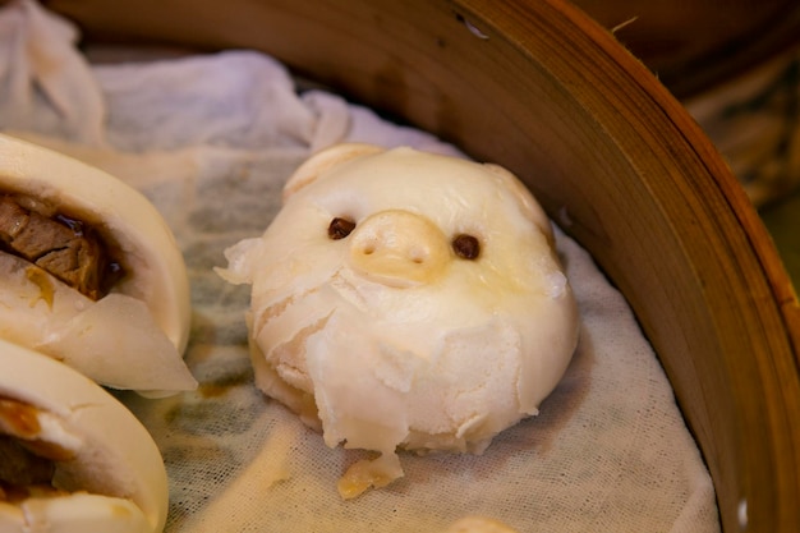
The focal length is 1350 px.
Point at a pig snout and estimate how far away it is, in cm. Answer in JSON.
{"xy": [399, 249], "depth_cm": 24.0}
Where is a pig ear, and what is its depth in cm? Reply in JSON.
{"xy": [325, 164], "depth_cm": 27.7}
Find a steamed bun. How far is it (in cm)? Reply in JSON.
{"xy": [405, 303], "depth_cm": 23.8}
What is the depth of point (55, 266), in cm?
23.4
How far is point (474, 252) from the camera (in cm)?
24.7
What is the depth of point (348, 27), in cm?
31.7
